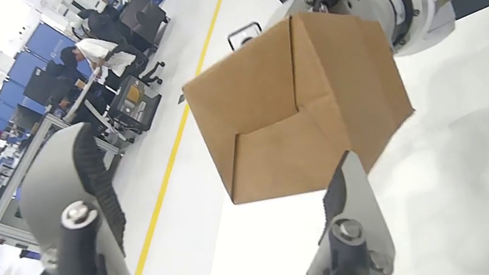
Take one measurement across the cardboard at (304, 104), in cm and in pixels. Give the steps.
True span ≈ 12.9 cm
Edge pixels: (208, 149), (394, 64)
Apparent span = sqrt((394 - 208)^2 + (149 - 64)^2) = 205 px
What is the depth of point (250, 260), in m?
0.544
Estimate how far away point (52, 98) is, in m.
2.963
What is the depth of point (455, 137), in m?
0.375
